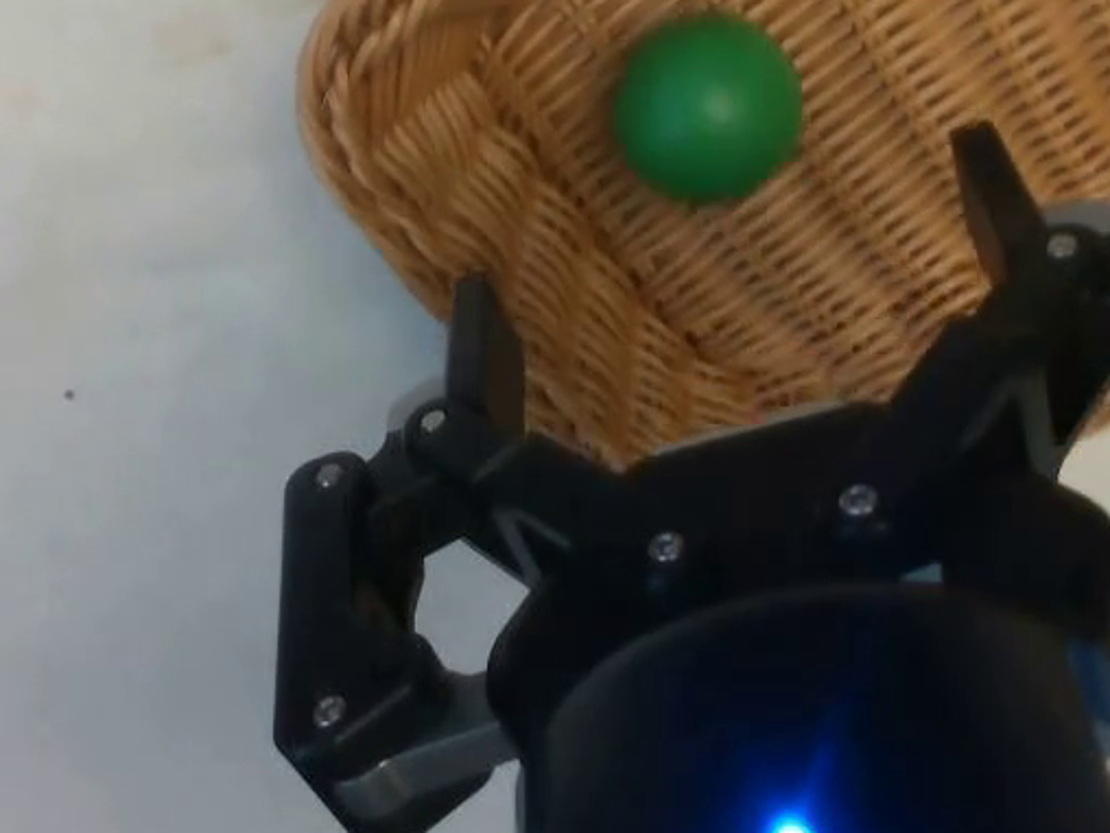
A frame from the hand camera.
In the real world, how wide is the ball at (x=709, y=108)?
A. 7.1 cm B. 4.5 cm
B. 4.5 cm
